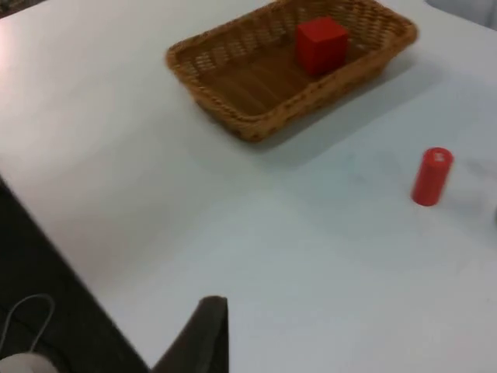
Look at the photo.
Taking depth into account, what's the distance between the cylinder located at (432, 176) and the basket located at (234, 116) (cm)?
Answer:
21.5 centimetres.
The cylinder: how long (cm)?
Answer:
6.6 centimetres.
